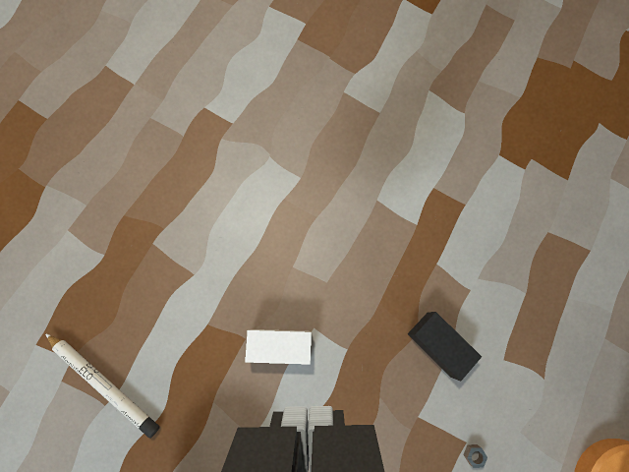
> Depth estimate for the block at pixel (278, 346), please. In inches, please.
Roughly 12.5 in.
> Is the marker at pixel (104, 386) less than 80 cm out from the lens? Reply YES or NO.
YES
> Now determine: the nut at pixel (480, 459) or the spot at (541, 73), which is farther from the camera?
The spot at (541, 73) sits farther back.
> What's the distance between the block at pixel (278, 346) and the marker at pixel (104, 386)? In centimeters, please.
~16.1 cm
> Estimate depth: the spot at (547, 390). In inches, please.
13.5 in.
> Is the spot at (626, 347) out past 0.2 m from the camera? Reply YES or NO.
YES
